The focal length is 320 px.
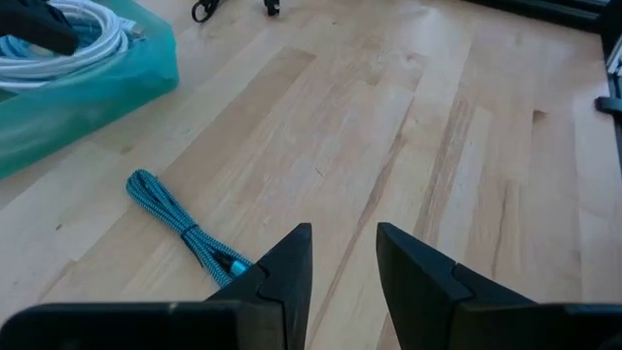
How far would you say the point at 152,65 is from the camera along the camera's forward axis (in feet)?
1.13

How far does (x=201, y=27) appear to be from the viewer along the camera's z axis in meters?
0.47

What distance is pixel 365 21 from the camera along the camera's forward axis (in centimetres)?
50.0

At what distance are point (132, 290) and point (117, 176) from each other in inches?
4.54

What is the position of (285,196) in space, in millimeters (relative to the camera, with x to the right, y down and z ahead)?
(-24, 20, 297)

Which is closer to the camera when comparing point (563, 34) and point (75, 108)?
point (75, 108)

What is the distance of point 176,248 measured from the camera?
0.26 meters

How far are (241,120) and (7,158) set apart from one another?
0.702 ft

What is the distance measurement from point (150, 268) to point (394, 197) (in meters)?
0.22

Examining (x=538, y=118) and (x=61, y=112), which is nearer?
(x=61, y=112)

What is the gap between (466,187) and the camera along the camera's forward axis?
31.3 cm

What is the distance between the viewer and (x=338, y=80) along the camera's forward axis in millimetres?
406

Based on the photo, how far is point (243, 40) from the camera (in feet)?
1.47

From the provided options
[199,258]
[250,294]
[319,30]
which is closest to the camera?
[250,294]

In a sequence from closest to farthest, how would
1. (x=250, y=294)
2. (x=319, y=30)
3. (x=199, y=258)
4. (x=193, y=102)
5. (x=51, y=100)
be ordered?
(x=250, y=294), (x=199, y=258), (x=51, y=100), (x=193, y=102), (x=319, y=30)

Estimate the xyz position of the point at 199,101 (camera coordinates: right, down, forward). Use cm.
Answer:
(-12.9, -8.6, 37.0)

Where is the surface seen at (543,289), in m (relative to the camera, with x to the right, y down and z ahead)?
(0.189, 0.093, 0.255)

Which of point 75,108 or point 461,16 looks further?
point 461,16

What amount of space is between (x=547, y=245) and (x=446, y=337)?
28.8cm

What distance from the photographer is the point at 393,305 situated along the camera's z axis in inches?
3.50

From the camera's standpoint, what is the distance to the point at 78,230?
0.874 ft

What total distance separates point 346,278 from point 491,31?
47.5 cm

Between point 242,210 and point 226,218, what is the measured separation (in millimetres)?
16
